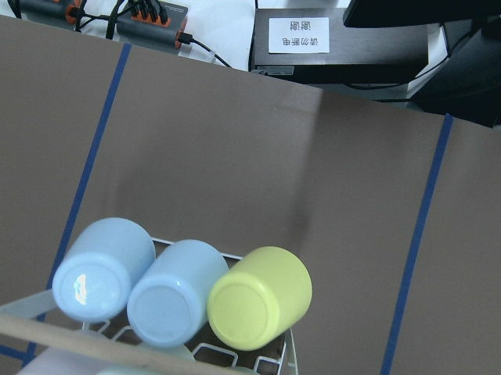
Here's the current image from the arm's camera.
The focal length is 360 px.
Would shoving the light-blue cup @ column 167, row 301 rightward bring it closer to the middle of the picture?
yes
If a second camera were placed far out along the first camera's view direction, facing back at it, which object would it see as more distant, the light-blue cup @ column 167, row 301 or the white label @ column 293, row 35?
the light-blue cup
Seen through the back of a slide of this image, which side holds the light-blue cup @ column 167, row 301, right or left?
right
